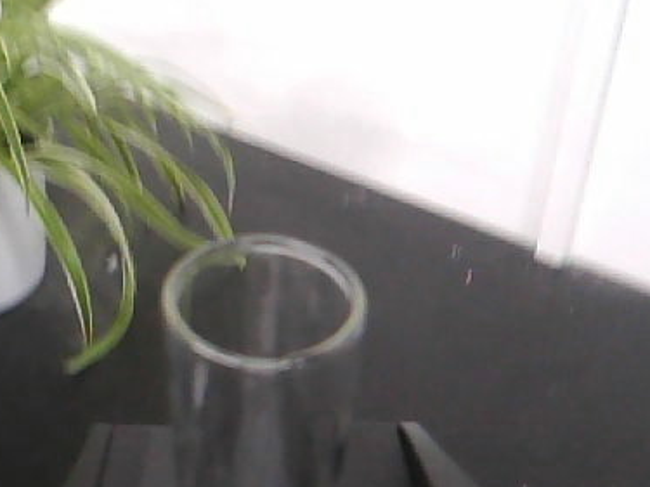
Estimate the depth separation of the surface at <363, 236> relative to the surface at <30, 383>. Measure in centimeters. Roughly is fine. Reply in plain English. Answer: 20 centimetres.
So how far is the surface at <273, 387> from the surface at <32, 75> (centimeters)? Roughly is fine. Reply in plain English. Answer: About 57 centimetres.
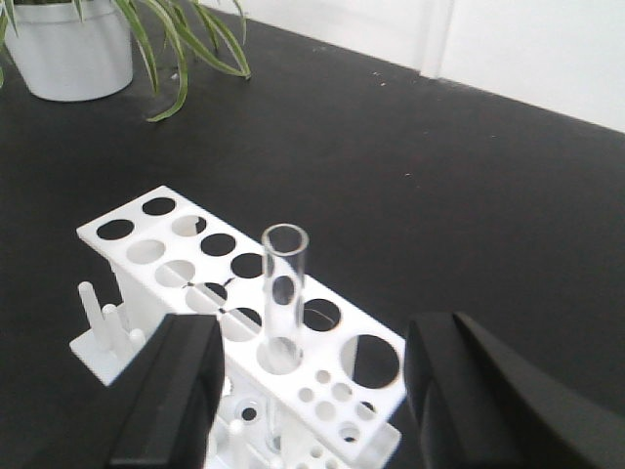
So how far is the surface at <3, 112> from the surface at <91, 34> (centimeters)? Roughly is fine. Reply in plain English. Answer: About 16 centimetres.
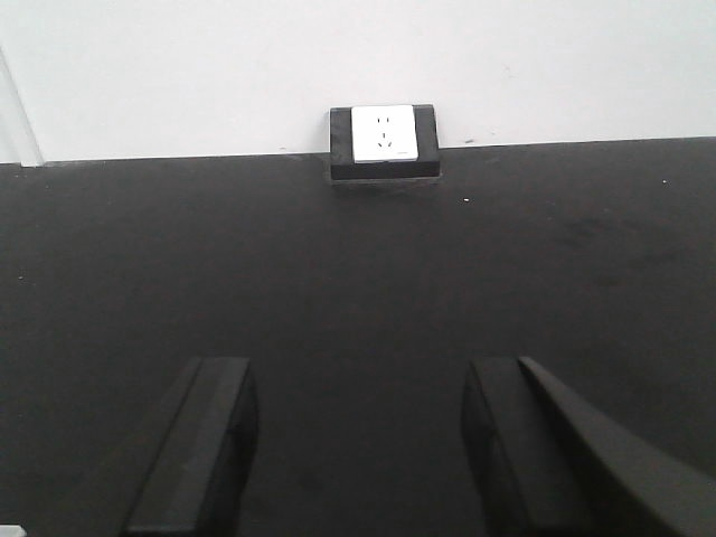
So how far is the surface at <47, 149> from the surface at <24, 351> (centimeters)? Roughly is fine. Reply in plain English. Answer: About 41 centimetres.
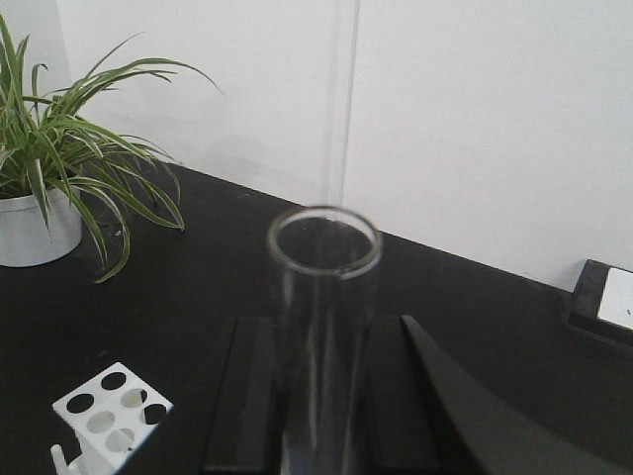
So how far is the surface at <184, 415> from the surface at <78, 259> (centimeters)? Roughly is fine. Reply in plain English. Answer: About 79 centimetres.
